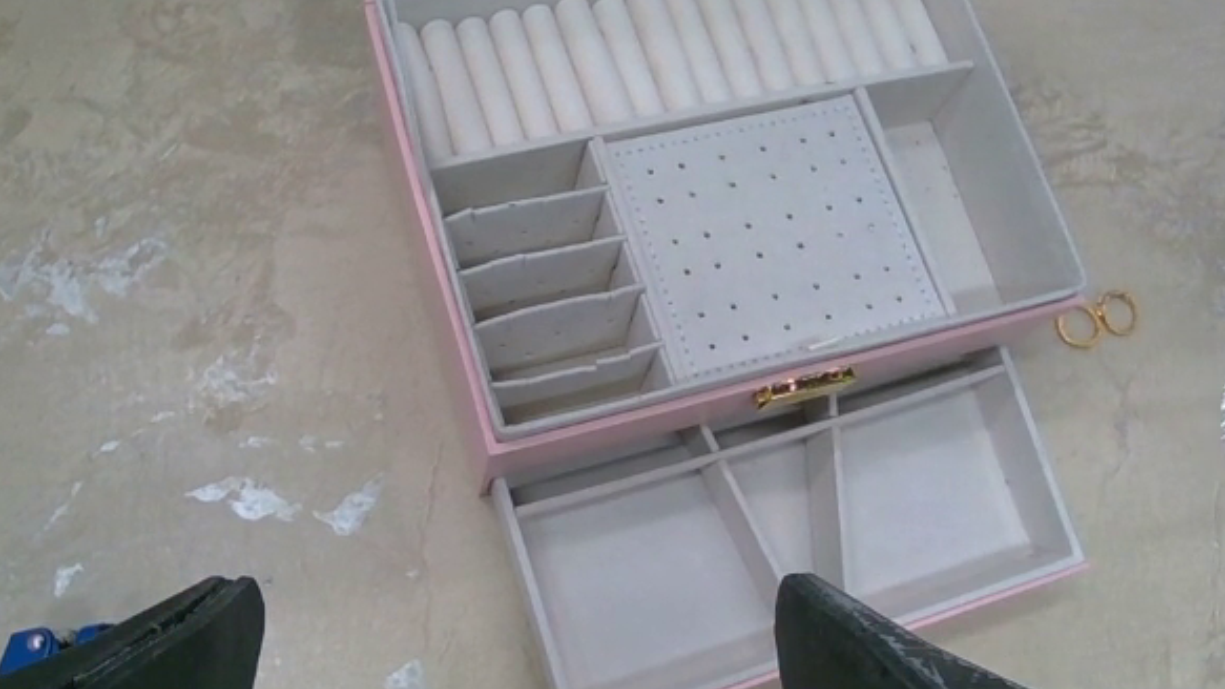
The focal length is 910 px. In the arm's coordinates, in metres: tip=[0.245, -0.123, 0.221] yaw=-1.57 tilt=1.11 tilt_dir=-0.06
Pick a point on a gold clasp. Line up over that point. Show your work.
Gold clasp: at (805, 387)
Where the gripper would land: (471, 654)
Offset right in the image ≈ 0.112 m
Offset up in the image ≈ 0.089 m
Image right, in the arm's axes = (cos(yaw), sin(yaw)) = (cos(-1.57), sin(-1.57)) = (0.001, -1.000)
Image up, in the arm's axes = (-sin(yaw), cos(yaw)) = (1.000, 0.001)
Move = offset right · image right + offset up · image up = 0.112 · (0.001, -1.000) + 0.089 · (1.000, 0.001) = (0.089, -0.112) m
New position = tip + move = (0.245, -0.123) + (0.089, -0.112) = (0.334, -0.235) m
Length of the move = √(0.089² + (-0.112)²) = 0.143 m
Lined up before the move (within 0.02 m)? 0.143 ≥ 0.02, so no
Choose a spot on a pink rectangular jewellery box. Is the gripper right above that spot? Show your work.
Pink rectangular jewellery box: at (749, 244)
Where the gripper would land: (471, 654)
Offset right in the image ≈ 0.091 m
Offset up in the image ≈ 0.139 m
Image right, in the arm's axes = (cos(yaw), sin(yaw)) = (cos(-1.57), sin(-1.57)) = (0.001, -1.000)
Image up, in the arm's axes = (-sin(yaw), cos(yaw)) = (1.000, 0.001)
Move = offset right · image right + offset up · image up = 0.091 · (0.001, -1.000) + 0.139 · (1.000, 0.001) = (0.139, -0.091) m
New position = tip + move = (0.245, -0.123) + (0.139, -0.091) = (0.384, -0.214) m
Length of the move = √(0.139² + (-0.091)²) = 0.166 m
Lined up (within 0.02 m)? 0.166 ≥ 0.02, so no
